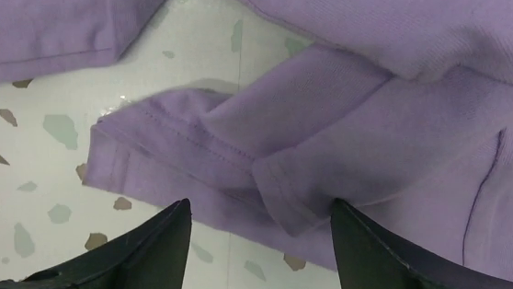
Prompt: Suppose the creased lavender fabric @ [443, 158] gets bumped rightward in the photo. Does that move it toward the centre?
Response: No.

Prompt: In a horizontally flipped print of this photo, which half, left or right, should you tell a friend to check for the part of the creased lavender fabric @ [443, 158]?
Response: Left.

